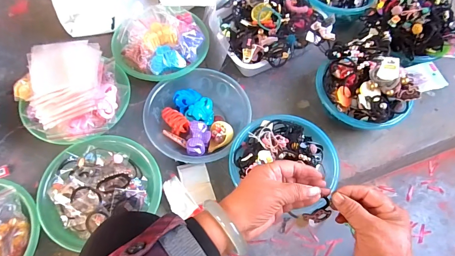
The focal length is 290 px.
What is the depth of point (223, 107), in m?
0.652
